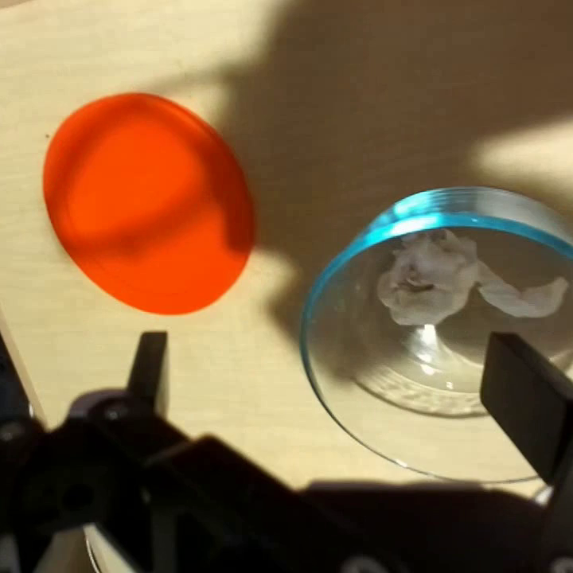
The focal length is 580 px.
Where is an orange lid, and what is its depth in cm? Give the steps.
Location: (148, 201)
Endpoints: (66, 119), (232, 284)
Apparent span = √((232 - 66)² + (284 - 119)²) = 234 px
True span ≈ 15.2 cm
Depth = focal length × true span / apparent span = 580 × 15.2 / 234 = 37.7 cm
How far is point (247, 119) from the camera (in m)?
0.34
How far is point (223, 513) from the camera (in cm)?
8.2
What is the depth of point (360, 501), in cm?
9.3
